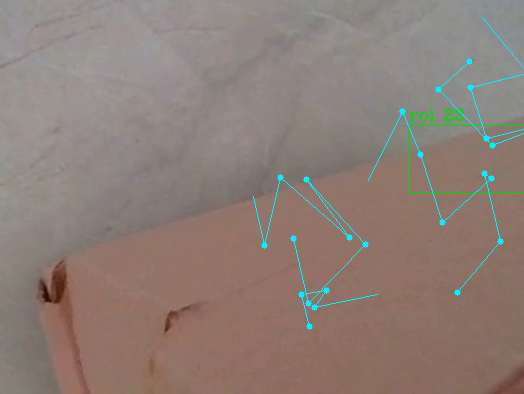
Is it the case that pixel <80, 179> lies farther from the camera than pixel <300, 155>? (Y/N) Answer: N
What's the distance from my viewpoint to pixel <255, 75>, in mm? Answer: 241
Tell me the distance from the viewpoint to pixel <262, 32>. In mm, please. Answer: 244
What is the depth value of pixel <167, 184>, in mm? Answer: 222
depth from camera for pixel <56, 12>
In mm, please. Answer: 208
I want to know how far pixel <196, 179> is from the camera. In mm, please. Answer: 228
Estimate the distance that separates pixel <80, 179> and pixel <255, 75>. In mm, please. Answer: 73
